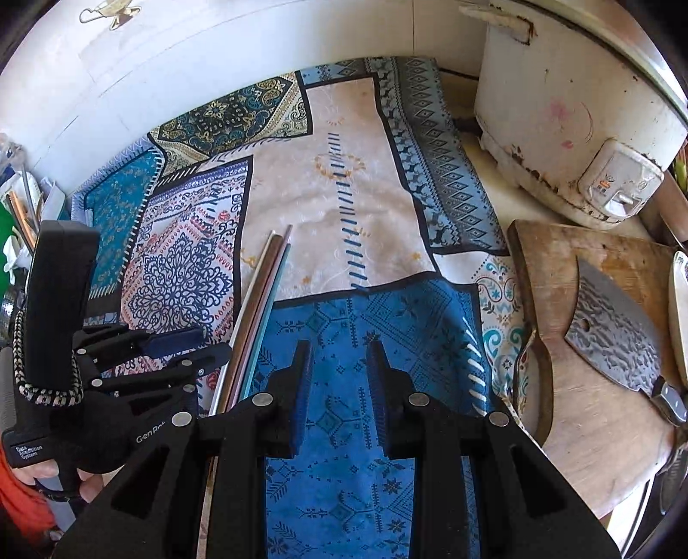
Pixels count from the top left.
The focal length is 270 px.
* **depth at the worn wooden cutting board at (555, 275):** 17 cm.
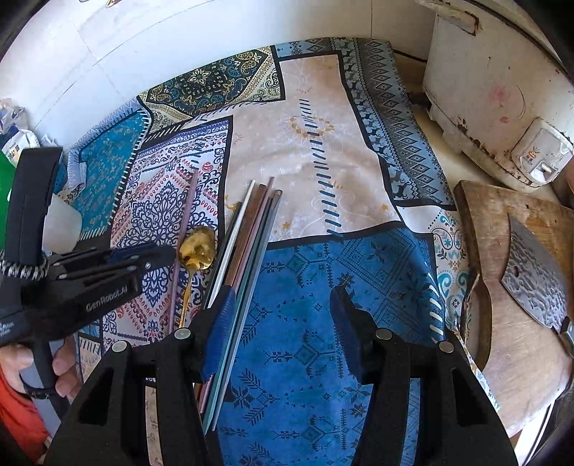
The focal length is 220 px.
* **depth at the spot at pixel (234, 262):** 19 cm.
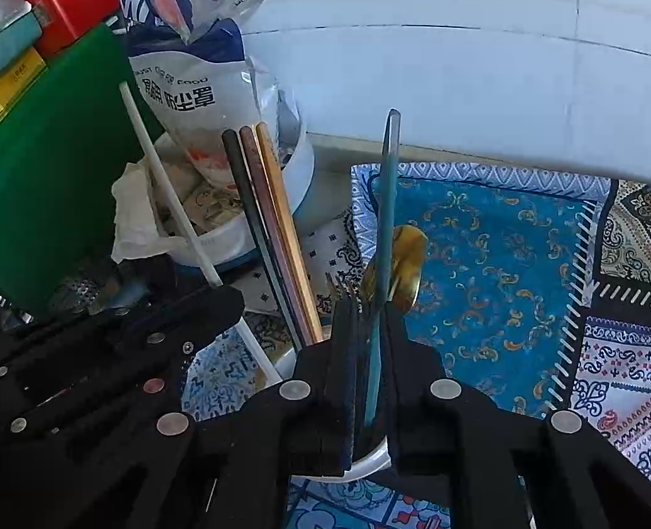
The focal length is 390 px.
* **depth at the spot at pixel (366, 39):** 26 cm.
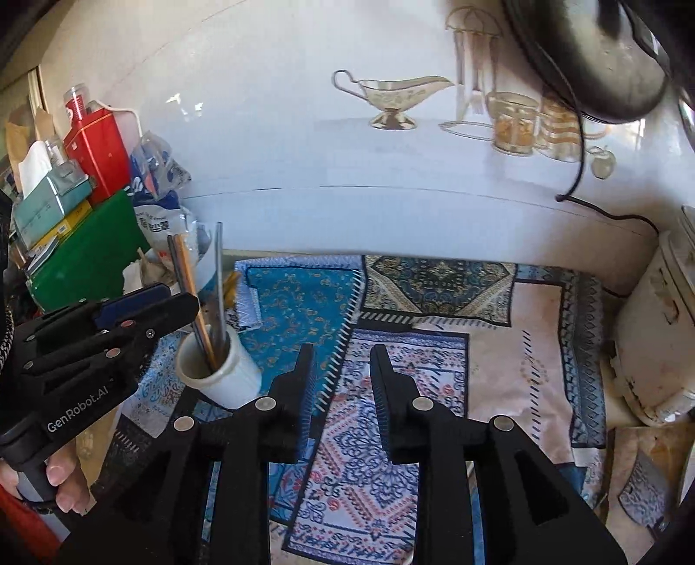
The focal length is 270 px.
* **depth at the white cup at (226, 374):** 27 cm.
